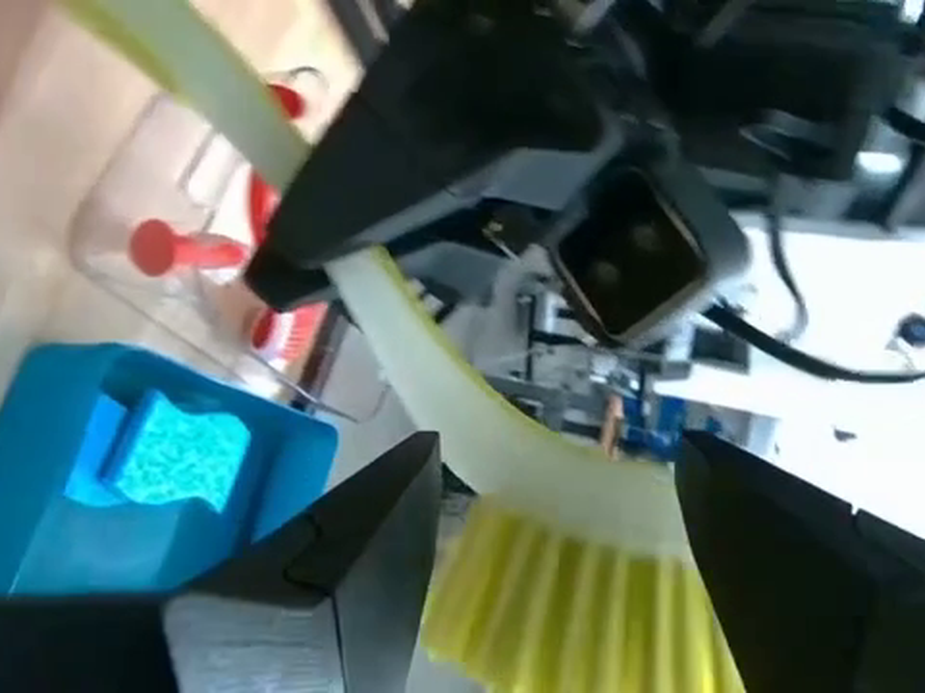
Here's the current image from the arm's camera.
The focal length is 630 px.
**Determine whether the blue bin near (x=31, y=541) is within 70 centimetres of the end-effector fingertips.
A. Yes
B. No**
A

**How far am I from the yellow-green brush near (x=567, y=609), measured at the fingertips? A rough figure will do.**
3 centimetres

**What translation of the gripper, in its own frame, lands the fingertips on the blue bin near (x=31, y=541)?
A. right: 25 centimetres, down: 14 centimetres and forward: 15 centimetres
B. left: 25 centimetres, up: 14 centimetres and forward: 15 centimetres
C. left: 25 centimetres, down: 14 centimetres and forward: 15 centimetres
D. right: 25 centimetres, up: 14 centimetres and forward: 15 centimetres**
C

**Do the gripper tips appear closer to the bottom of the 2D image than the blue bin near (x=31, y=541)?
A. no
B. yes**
A

